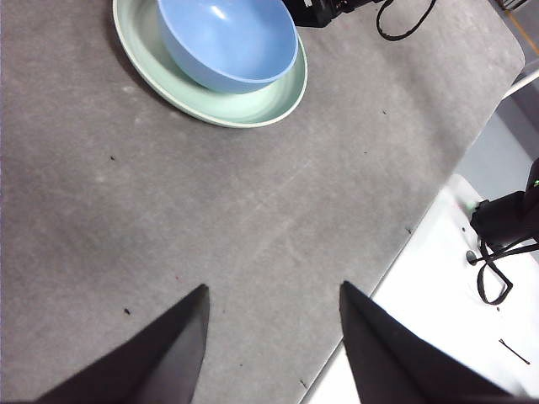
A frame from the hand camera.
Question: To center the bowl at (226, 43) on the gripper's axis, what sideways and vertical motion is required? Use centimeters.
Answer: Go 5.3 cm to the left and 8.7 cm up.

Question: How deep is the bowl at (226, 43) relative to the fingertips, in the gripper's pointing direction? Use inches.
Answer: Estimated 13.3 in.

